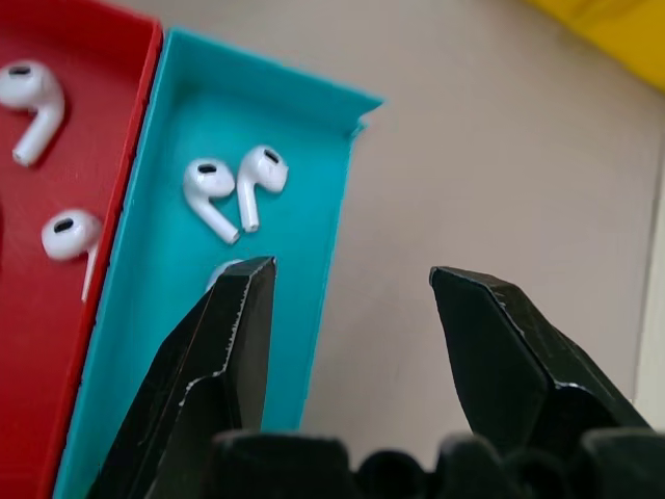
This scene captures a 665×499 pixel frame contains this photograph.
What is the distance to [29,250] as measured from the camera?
12.9 centimetres

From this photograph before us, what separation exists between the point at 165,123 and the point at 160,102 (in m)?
0.013

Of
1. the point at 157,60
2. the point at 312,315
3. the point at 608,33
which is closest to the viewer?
the point at 157,60

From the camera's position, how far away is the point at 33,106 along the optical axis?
0.426 feet

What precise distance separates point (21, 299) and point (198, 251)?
5.6 centimetres

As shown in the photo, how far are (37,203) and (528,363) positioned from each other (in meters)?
0.145

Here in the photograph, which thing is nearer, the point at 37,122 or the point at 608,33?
the point at 37,122

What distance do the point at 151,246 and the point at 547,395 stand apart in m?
0.129

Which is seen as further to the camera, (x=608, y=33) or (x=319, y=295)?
(x=608, y=33)

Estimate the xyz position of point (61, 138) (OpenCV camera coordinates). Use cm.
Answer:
(-8.8, -3.7, 13.4)

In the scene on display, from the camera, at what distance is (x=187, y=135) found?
0.151 m

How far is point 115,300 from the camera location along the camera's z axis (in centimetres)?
12.6

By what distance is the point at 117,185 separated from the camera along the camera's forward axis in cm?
12.0

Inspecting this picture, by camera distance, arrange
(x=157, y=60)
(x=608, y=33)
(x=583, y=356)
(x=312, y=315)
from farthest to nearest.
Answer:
1. (x=608, y=33)
2. (x=312, y=315)
3. (x=157, y=60)
4. (x=583, y=356)

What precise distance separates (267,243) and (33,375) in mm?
86

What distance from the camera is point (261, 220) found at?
15.8 cm

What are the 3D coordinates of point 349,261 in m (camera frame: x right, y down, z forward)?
(0.009, 0.005, 0.167)

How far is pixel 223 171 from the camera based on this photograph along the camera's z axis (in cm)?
15.0

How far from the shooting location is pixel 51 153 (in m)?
0.133

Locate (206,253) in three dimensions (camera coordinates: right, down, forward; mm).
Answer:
(-45, 1, 152)

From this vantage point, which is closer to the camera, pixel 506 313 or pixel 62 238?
pixel 506 313

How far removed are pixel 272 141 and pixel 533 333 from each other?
0.401ft

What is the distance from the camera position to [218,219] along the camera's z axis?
15.0 cm
